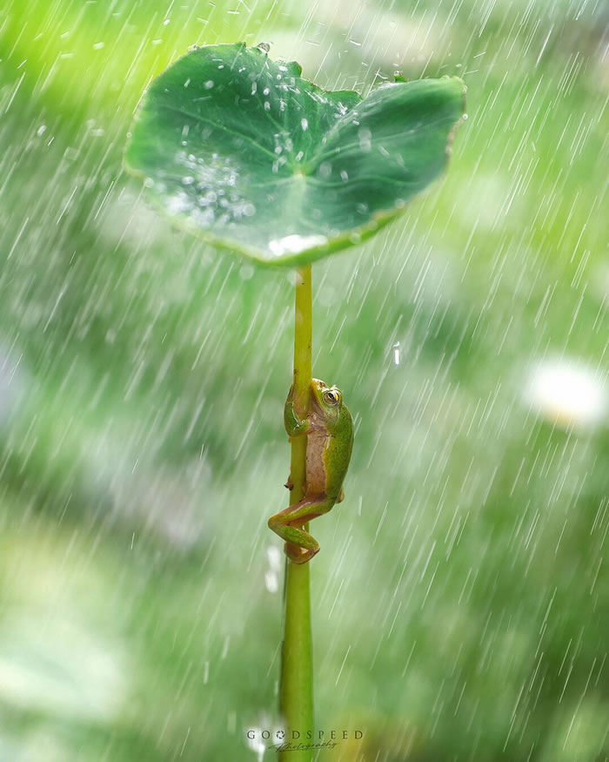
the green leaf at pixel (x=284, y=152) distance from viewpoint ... 20.2 centimeters
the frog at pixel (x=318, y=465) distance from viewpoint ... 21.0 centimeters
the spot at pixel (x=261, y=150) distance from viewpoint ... 20.2 centimeters
